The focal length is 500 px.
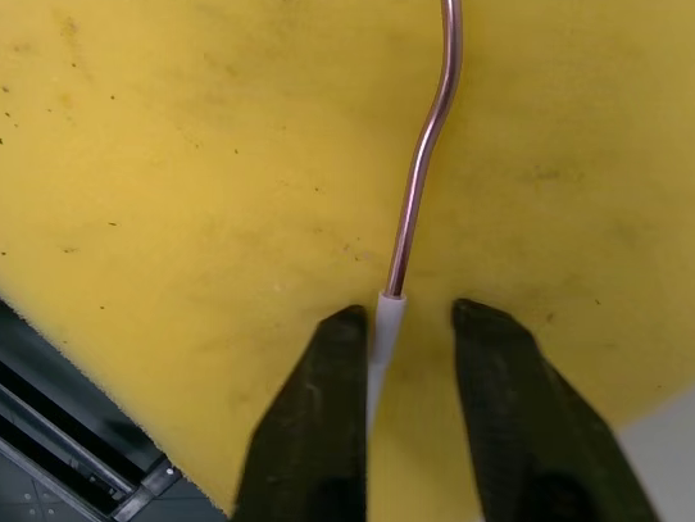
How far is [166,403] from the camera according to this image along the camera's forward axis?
0.106 m

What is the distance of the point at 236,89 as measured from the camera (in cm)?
8.8

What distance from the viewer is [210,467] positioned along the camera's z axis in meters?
0.109

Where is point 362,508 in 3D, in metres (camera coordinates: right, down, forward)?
(0.002, 0.033, 0.066)

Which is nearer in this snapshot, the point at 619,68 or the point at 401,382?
the point at 619,68

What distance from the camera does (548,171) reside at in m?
0.087

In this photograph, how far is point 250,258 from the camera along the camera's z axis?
0.317ft

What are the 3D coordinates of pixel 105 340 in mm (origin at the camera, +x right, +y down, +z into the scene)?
(-49, 16, 102)

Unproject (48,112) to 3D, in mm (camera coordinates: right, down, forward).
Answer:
(-54, -27, 92)

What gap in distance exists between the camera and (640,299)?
9.3cm

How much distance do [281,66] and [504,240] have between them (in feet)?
0.163

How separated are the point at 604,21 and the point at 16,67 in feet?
0.327

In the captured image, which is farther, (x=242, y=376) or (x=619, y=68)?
(x=242, y=376)

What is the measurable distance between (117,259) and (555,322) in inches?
3.36

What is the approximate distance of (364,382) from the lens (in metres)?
0.076

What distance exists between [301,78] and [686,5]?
0.063 metres

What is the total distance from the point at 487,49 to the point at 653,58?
0.027 meters

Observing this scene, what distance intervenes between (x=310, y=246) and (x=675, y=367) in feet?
0.249

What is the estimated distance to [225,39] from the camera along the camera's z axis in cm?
8.6

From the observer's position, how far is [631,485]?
60mm
